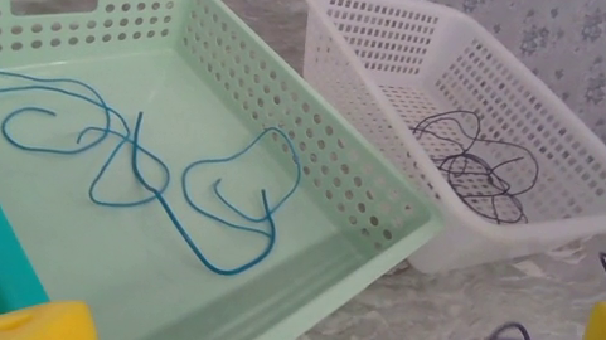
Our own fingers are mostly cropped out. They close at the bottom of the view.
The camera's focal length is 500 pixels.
> Left or right: where is the pale green basket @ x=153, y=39 relative to the jaws?
A. right
B. left
B
> depth of the pale green basket
A. 18.2 inches
B. 49.2 inches
C. 29.9 inches
A
